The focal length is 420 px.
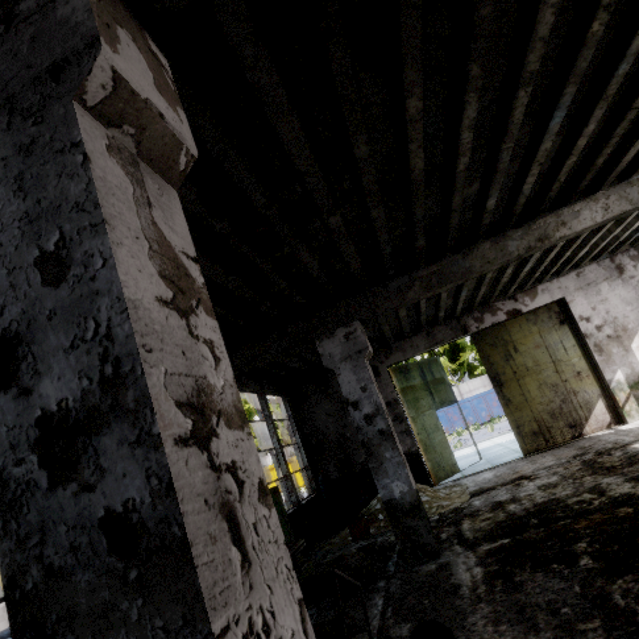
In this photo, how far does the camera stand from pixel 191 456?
111 cm

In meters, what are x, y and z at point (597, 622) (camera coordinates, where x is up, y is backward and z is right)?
(-2.53, -3.26, 2.32)

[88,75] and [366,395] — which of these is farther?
[366,395]

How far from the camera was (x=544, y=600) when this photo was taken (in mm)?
3880

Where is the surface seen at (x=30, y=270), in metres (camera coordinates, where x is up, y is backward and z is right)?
(0.13, -1.24, -0.83)

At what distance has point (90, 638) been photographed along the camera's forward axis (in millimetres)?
961

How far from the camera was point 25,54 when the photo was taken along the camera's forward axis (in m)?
1.43

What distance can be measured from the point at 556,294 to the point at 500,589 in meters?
10.0

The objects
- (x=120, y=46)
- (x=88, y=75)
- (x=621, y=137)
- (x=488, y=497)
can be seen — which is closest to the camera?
(x=88, y=75)

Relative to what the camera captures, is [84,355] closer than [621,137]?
Yes

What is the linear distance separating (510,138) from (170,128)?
4.18 meters

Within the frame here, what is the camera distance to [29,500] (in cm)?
108

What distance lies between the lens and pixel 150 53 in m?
1.82

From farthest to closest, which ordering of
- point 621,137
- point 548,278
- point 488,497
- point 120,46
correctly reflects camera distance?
point 548,278, point 488,497, point 621,137, point 120,46

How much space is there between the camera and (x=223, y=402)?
1.43 m

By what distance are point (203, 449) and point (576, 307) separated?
13.4 metres

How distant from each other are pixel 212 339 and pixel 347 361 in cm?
560

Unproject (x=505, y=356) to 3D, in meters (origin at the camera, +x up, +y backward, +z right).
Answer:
(-1.16, -12.53, 5.61)

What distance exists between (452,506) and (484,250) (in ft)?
18.4

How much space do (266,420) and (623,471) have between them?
25.9 feet

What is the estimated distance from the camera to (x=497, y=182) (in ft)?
18.2

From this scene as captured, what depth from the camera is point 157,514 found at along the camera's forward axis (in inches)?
38.9
